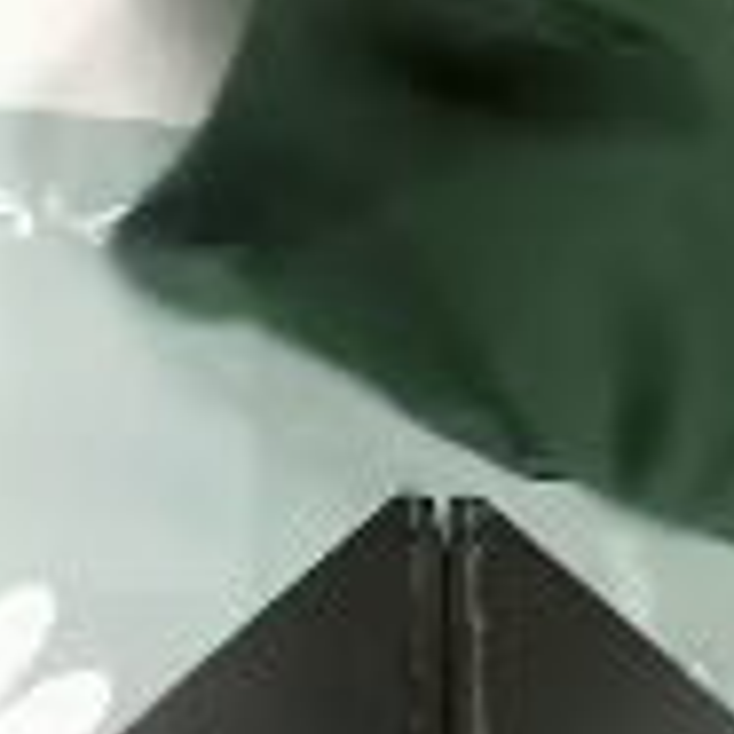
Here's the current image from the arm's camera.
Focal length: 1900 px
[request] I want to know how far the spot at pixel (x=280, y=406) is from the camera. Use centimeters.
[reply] 36.3
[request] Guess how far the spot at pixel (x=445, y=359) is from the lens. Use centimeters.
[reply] 37.9
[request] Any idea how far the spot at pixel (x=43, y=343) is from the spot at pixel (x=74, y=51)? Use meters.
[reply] 0.054
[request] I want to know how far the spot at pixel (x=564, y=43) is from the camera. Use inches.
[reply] 15.5
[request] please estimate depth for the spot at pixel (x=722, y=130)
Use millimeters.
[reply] 411
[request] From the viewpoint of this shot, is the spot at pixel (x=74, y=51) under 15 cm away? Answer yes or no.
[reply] no
